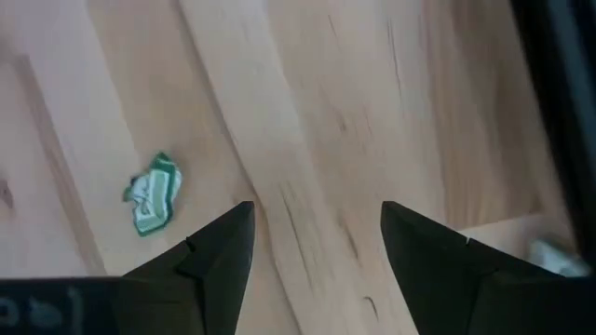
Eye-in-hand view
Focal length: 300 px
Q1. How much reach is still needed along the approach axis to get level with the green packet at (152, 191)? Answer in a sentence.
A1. The axial distance from the jaws to the green packet at (152, 191) is 0.036m.

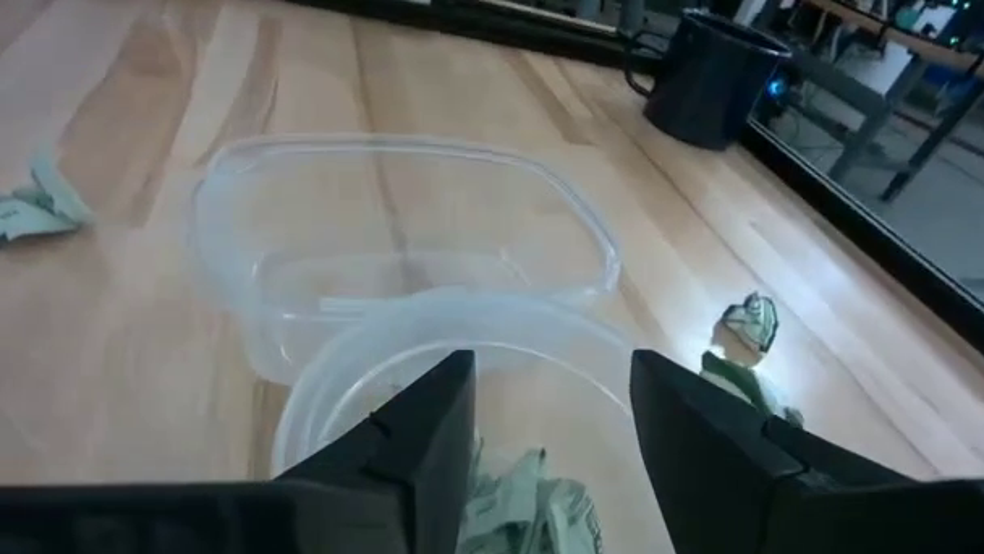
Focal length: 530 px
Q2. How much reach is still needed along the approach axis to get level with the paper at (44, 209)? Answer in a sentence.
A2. The axial distance from the jaws to the paper at (44, 209) is 0.091m.

